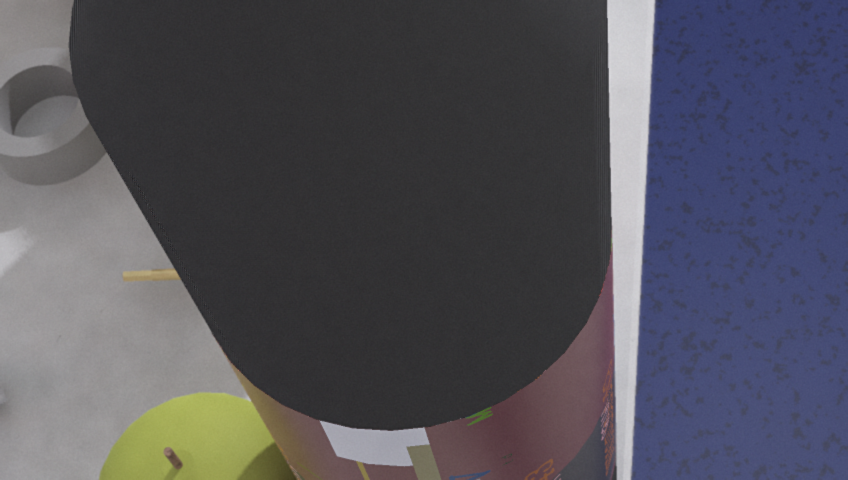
<question>Which one is closer to the lens, point 431,466 or point 777,71, in this image?</question>
<answer>point 431,466</answer>
<question>What's the z-distance of point 478,359 from the camera (cm)? Number only.</question>
<answer>25.0</answer>
<question>Given point 488,13 and point 281,421, return the one closer to the camera.</question>
<answer>point 488,13</answer>
<question>In three-dimensional space, how far apart are point 777,71 and point 478,359 (cm)? Number only.</question>
<answer>119.6</answer>
<question>i need the depth for point 162,386
Report lengths in cm. Number only.</question>
<answer>45.4</answer>
